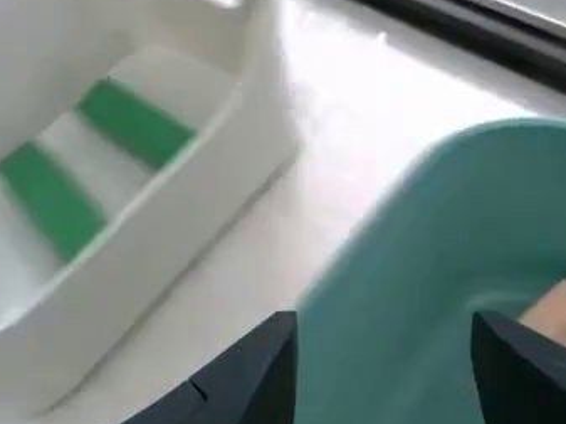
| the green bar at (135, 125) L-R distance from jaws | left: 0.109 meters |
